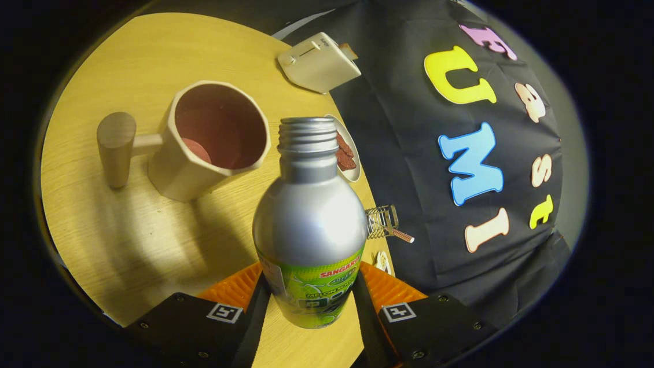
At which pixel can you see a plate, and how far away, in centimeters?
(351, 151), 52.5 centimeters

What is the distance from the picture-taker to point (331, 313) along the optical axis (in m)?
0.112

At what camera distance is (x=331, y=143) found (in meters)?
0.083

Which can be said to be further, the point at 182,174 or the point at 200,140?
the point at 200,140

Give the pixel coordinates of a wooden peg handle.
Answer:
(115, 148)

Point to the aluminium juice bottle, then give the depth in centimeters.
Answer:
(309, 220), 7.8 centimeters

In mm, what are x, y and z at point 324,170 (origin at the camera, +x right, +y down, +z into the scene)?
(-1, -7, 84)

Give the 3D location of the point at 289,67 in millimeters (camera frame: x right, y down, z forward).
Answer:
(-84, -327, 372)

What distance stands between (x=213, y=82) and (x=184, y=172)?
7.8 cm

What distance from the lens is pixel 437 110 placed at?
590 millimetres

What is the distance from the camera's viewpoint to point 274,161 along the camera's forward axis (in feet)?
0.954

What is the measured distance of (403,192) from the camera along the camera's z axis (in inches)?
27.92

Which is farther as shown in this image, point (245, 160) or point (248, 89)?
point (248, 89)

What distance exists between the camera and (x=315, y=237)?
0.077 metres

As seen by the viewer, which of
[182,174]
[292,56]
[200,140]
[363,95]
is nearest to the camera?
[182,174]

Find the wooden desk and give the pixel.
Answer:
(113,238)

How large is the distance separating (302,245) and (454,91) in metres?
0.833

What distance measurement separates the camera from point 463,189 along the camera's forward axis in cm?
61.1

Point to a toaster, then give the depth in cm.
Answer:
(318,62), 35.0 cm

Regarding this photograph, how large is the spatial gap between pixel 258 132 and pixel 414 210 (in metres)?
0.717

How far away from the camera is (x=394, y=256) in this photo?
2.505 ft

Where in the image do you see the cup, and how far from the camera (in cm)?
(211, 140), 16.6 cm

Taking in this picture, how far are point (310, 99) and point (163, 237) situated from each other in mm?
507
